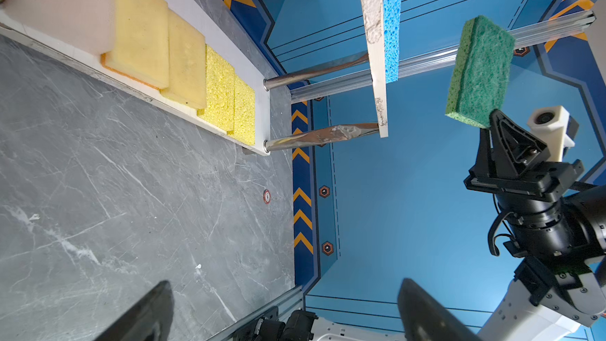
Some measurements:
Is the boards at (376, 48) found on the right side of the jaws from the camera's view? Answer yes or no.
Yes
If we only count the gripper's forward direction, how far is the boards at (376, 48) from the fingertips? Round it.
Around 0.18 m to go.
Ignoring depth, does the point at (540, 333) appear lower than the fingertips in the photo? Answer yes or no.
Yes.
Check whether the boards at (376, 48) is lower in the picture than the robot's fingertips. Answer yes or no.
No.
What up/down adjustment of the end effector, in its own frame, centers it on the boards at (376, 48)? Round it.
You'd move 0.08 m up.
